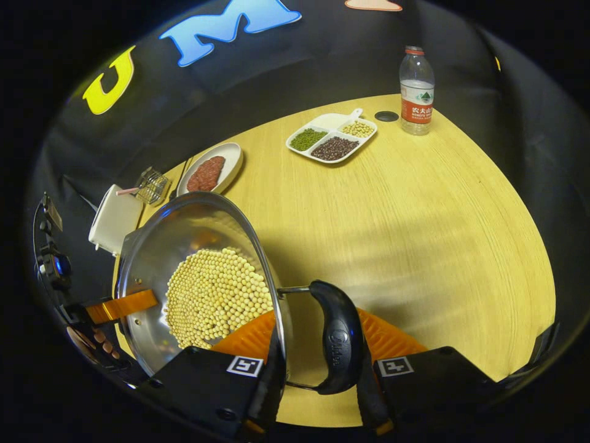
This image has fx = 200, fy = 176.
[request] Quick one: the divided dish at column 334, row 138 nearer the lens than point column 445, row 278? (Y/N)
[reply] N
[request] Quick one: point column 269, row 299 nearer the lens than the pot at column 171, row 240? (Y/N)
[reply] Y
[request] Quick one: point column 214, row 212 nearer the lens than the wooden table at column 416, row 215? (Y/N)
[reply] Y
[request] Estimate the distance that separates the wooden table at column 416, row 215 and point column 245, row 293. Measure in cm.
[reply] 23.4 cm
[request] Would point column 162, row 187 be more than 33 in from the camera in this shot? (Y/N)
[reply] N
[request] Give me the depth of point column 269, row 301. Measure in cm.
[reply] 17.3 cm
